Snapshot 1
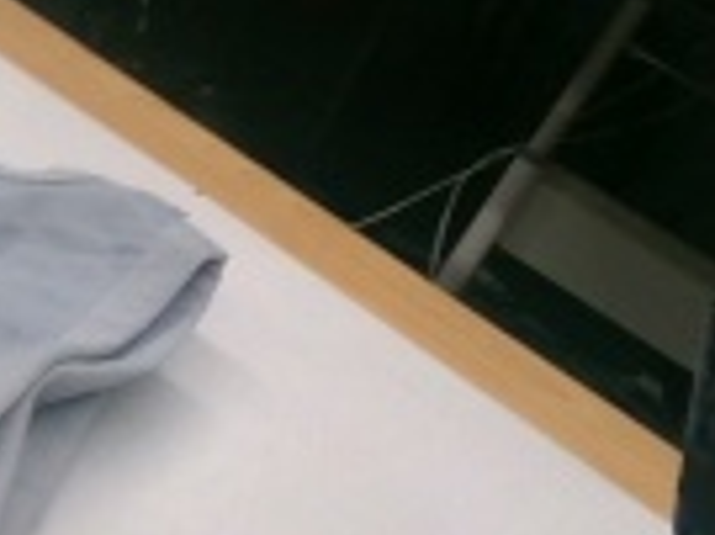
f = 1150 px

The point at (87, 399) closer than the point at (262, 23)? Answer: yes
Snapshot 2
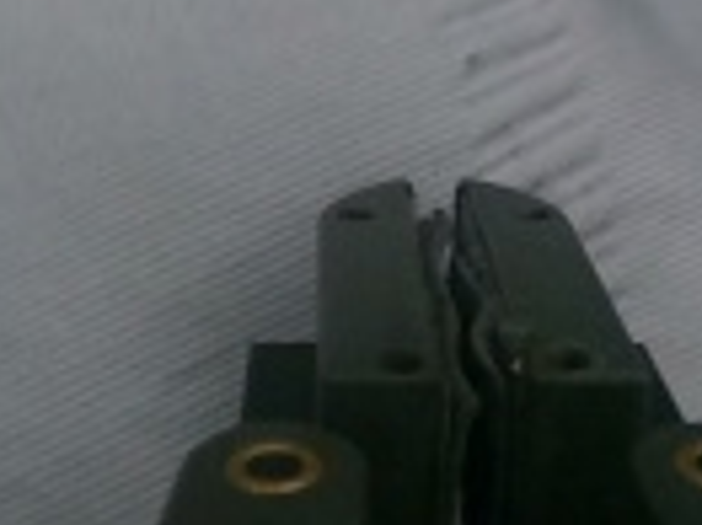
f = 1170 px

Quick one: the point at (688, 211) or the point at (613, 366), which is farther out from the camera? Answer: the point at (688, 211)
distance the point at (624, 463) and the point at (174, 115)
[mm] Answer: 75 millimetres
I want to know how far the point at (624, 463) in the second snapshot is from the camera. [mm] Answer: 74 millimetres
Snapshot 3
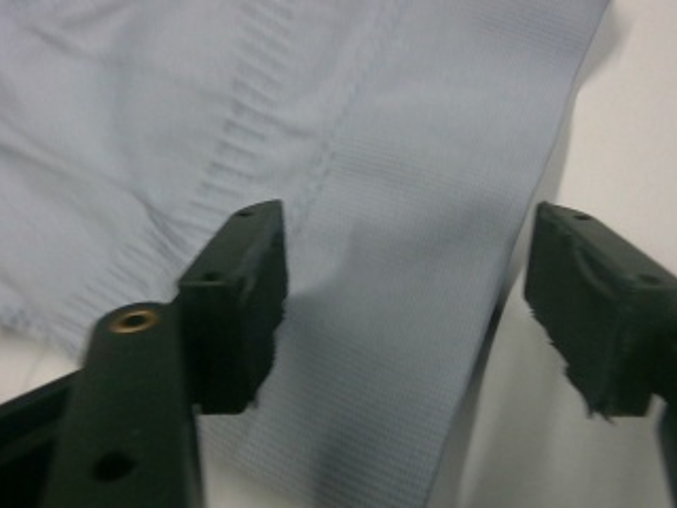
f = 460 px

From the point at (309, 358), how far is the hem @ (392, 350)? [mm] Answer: 18 millimetres
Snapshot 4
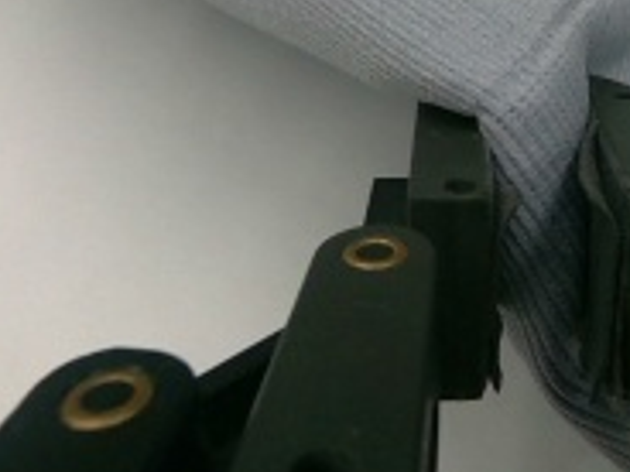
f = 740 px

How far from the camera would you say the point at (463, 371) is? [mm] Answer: 84 millimetres
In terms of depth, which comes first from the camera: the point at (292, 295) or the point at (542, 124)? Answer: the point at (542, 124)
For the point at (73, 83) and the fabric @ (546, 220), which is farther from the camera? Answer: the point at (73, 83)
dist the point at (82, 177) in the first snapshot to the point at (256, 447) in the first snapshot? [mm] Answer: 87 millimetres
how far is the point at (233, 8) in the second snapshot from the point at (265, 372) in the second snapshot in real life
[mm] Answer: 70 millimetres
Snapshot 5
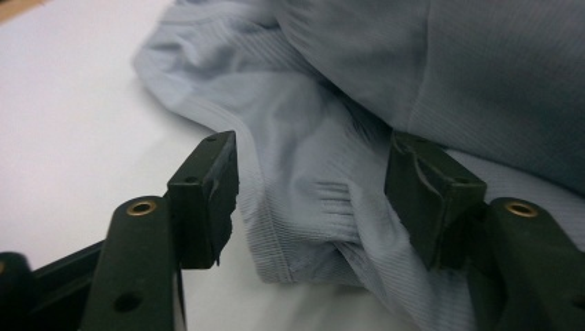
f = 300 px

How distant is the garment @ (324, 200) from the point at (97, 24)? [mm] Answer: 276 millimetres
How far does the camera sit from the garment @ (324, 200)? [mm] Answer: 125 millimetres
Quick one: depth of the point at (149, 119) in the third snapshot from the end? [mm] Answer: 161 millimetres
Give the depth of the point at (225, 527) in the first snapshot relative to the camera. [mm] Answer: 276 millimetres
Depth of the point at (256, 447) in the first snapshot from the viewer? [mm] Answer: 310 millimetres
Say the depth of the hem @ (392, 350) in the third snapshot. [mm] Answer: 95 millimetres
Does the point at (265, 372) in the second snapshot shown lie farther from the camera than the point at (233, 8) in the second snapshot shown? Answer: no
